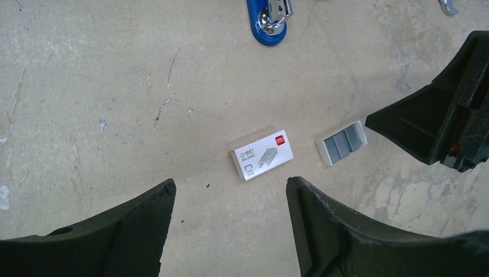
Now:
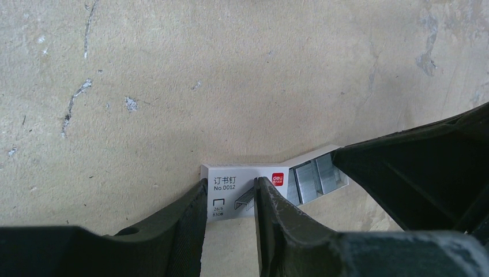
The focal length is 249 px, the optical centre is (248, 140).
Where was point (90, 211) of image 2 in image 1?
[165, 173]
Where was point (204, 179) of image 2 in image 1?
[234, 157]
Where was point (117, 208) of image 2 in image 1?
[179, 173]
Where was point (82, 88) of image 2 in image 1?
[165, 103]
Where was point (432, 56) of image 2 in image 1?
[406, 81]
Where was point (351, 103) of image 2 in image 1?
[336, 114]
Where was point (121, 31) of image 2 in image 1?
[187, 71]
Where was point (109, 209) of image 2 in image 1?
[175, 174]
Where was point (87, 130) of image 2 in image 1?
[166, 126]
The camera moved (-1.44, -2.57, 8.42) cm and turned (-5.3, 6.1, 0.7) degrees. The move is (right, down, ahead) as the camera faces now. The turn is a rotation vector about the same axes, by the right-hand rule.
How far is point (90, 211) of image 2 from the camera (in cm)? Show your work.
Same point in image 1: (165, 173)
Lens distortion: small
Corrected for the turn = (165, 173) rotated by (5.3, -6.1, -0.7) degrees = (135, 152)
Disparity in y = 152 - 211 = -59 px
Pixels from centre = 152 - 140 = 12 px
Depth = (focal length × move down - pixels from centre × move ahead) / disparity = (249 × (-2.57) - 12 × 8.42) / (-59) = (-639.93 - 101.04) / (-59) = -740.97 / (-59) = 12.6 cm
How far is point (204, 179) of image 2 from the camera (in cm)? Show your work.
Same point in image 1: (234, 157)
Lens distortion: small
Corrected for the turn = (234, 157) rotated by (5.3, -6.1, -0.7) degrees = (207, 134)
Disparity in y = 134 - 179 = -45 px
Pixels from centre = 134 - 140 = -6 px
Depth = (focal length × move down - pixels from centre × move ahead) / disparity = (249 × (-2.57) - (-6) × 8.42) / (-45) = (-639.93 - (-50.52)) / (-45) = -589.41 / (-45) = 13.1 cm
